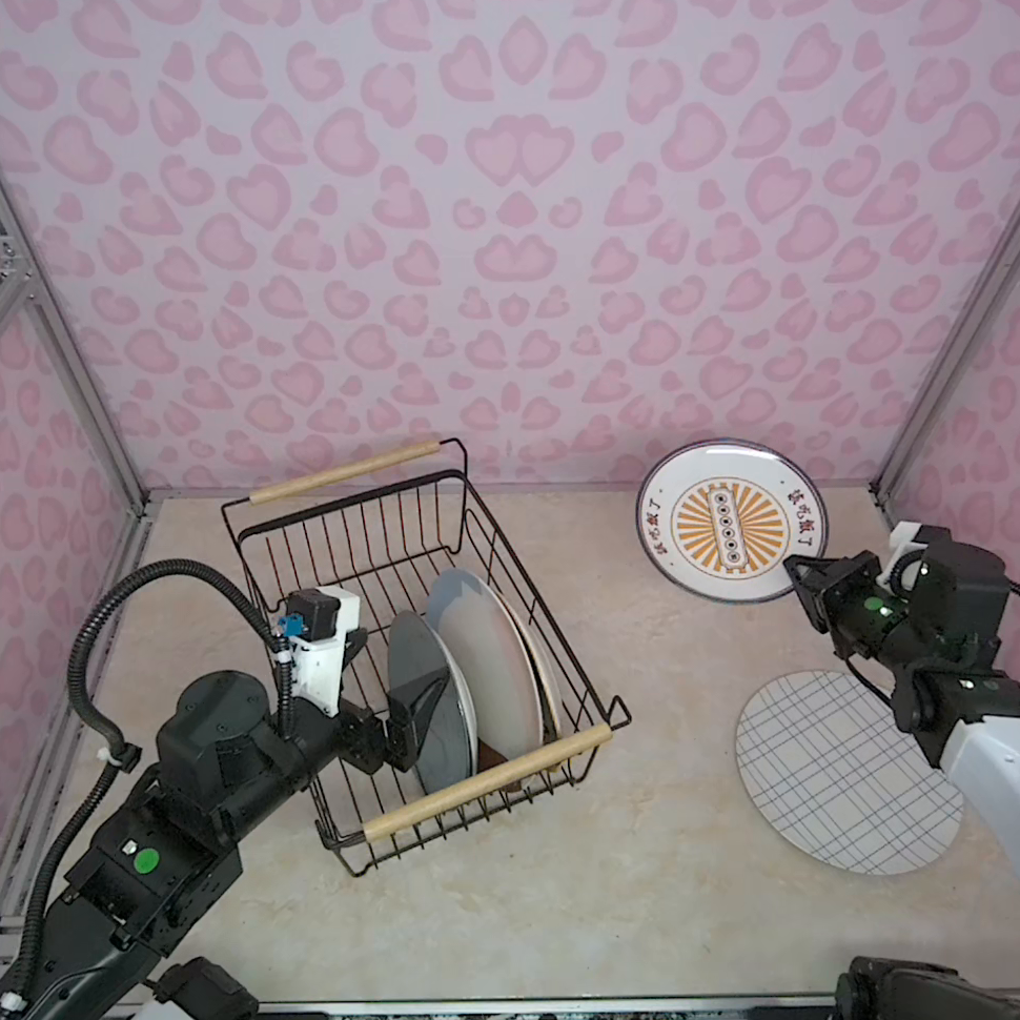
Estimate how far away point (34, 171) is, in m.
0.89
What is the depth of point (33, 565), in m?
1.01
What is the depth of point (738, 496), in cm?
86.7
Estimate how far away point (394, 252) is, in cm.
97.6
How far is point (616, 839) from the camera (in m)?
0.89
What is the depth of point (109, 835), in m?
0.50
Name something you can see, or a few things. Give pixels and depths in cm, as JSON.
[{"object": "white star cartoon plate", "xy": [547, 704], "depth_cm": 78.4}, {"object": "pastel abstract pattern plate", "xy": [492, 645], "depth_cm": 81.4}]
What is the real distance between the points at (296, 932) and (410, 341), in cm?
73.4
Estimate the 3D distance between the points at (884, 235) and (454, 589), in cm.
68.2
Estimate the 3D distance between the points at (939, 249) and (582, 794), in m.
0.80
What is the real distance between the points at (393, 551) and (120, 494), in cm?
46.0
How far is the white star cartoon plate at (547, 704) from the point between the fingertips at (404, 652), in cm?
18.2
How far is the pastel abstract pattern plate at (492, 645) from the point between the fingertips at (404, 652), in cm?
15.7
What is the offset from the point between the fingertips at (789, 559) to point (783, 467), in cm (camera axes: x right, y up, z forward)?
0.9, 10.1, 3.7
